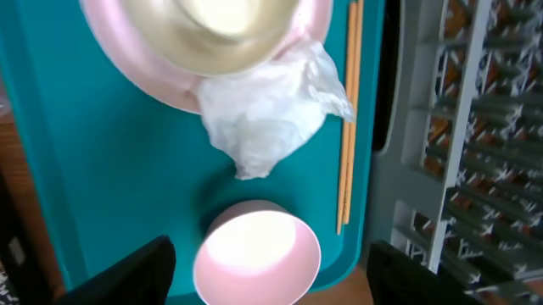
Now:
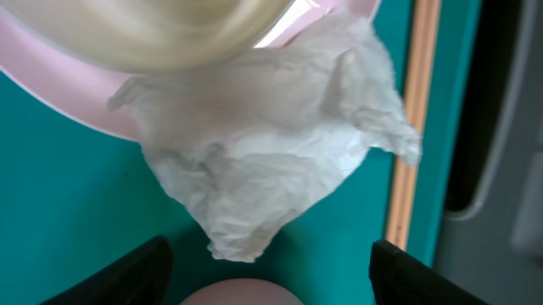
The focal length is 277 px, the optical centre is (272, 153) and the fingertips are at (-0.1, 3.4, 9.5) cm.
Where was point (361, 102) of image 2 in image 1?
[319, 87]
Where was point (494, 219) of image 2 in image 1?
[394, 151]
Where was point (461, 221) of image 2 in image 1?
[381, 156]
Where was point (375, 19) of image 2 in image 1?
[324, 43]
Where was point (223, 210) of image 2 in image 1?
[247, 149]
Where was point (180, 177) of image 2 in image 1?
[223, 131]
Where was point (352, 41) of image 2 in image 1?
[312, 54]
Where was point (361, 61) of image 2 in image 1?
[318, 65]
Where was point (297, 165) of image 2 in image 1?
[286, 125]
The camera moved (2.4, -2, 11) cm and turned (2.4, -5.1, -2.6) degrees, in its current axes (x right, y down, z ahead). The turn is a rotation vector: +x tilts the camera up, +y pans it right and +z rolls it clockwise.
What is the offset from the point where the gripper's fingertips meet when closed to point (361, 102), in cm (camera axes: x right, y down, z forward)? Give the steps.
Same point in image 1: (319, 87)
Lens distortion: small
Corrected for the turn = (319, 87) rotated by (-2.4, 5.1, 2.6) degrees = (347, 101)
Parallax in x = 347 - 361 = -14 px
Pixels from centre = 347 - 272 = 75 px
Depth = (focal length * move right - pixels from centre * move ahead) / parallax = (277 * 2.4 - 75 * 11) / (-14) = (664.8 - 825) / (-14) = -160.2 / (-14) = 11.4 cm
Right of the camera = (x - centre x) * depth / focal length = (361 - 272) * 11.4 / 277 = 3.7 cm
Down from the camera = (y - centre y) * depth / focal length = (102 - 153) * 11.4 / 277 = -2.1 cm
From the fingertips = (right, down, depth) - fingertips = (3.7, -2.1, 11.4) - (-0.1, 3.4, 9.5) = (3.8, -5.5, 1.9) cm
Between the fingers? no
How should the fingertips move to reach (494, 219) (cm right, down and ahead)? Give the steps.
Same point in image 1: (394, 151)
Lens distortion: small
Corrected for the turn = (394, 151) rotated by (-2.4, 5.1, 2.6) degrees = (425, 169)
Parallax in x = 425 - 494 = -69 px
Pixels from centre = 425 - 272 = 153 px
Depth = (focal length * move right - pixels from centre * move ahead) / parallax = (277 * 2.4 - 153 * 11) / (-69) = (664.8 - 1683) / (-69) = -1018.2 / (-69) = 14.8 cm
Right of the camera: about 12.0 cm
Down from the camera: about 3.6 cm
From the fingertips = (right, down, depth) - fingertips = (12.0, 3.6, 14.8) - (-0.1, 3.4, 9.5) = (12.1, 0.2, 5.3) cm
Between the fingers? no
